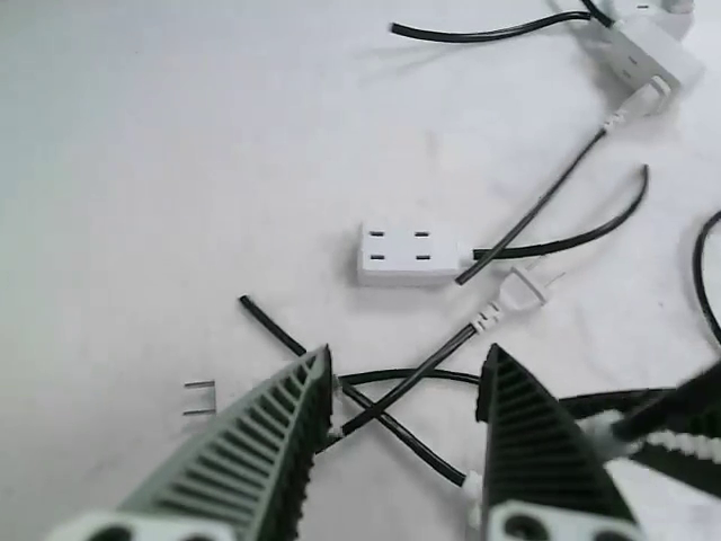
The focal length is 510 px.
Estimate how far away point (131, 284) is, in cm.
26.7
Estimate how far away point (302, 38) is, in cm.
32.8
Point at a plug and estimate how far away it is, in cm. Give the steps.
Pixel: (419, 256)
Endpoints: (358, 254), (471, 257)
Size in pixels = √((471 - 358)² + (257 - 254)²) = 113 px
Actual size ≈ 6.0 cm
Distance = focal length · actual size / size in pixels = 510 · 6.0 / 113 = 27.1 cm
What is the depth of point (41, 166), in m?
0.297
